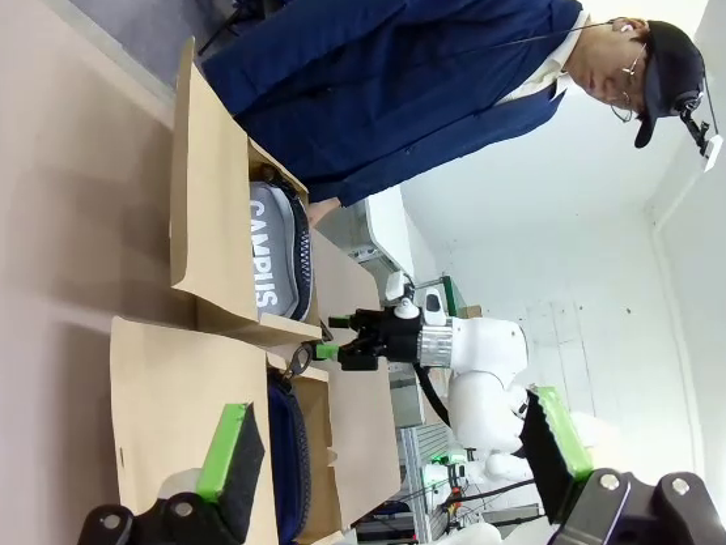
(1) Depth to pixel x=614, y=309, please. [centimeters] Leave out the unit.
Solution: 342.5
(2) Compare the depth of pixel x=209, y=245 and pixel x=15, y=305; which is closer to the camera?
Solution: pixel x=15, y=305
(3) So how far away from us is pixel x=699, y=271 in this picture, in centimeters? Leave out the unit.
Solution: 293.3
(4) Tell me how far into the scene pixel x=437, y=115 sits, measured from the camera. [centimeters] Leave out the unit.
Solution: 77.0
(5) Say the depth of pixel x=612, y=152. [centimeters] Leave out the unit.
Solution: 305.4
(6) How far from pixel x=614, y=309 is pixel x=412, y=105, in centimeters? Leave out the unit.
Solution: 334.5
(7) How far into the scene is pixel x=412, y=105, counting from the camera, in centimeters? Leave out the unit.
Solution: 74.9
